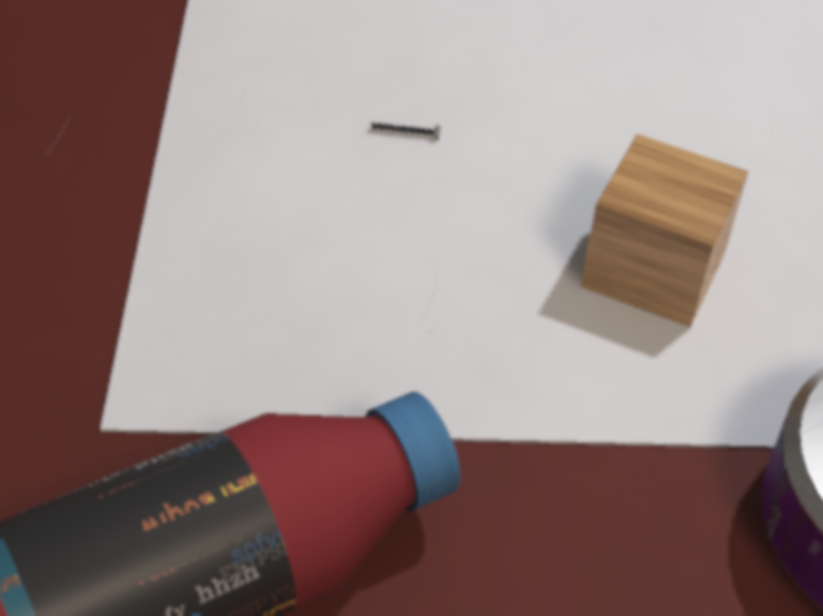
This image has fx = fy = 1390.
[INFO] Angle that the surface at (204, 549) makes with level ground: 35 deg
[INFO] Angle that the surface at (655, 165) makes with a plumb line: 90 deg
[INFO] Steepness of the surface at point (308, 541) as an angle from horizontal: 56 deg
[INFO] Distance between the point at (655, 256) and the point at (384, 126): 12.2 cm
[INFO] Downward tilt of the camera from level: 48 deg
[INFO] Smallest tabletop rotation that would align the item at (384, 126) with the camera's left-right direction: 7 deg
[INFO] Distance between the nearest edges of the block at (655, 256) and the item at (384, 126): 7.2 cm
